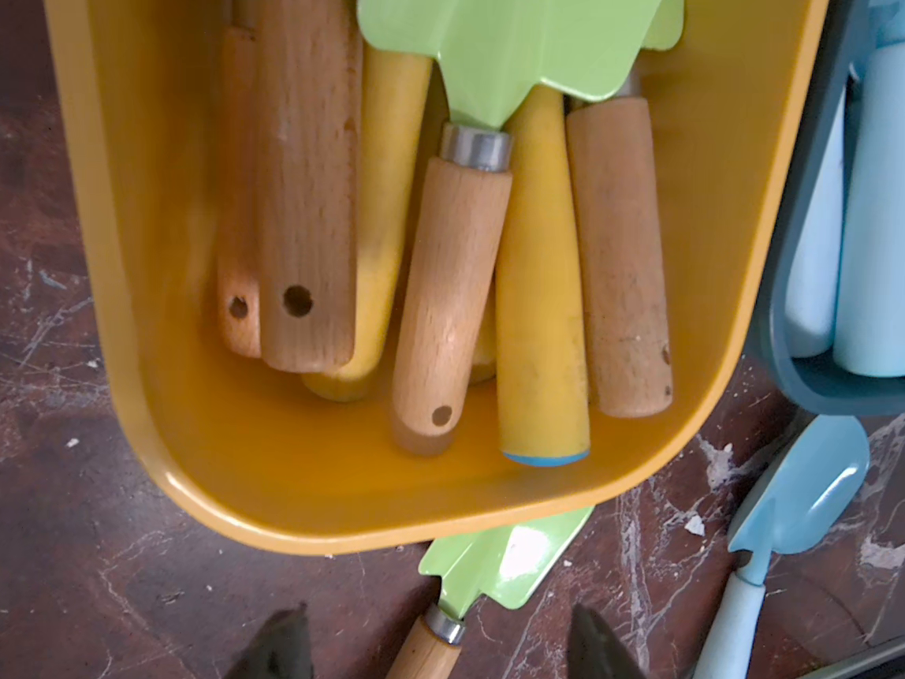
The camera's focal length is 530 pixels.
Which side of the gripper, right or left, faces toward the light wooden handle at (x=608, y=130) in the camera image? right
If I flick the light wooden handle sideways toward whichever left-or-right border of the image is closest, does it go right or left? right
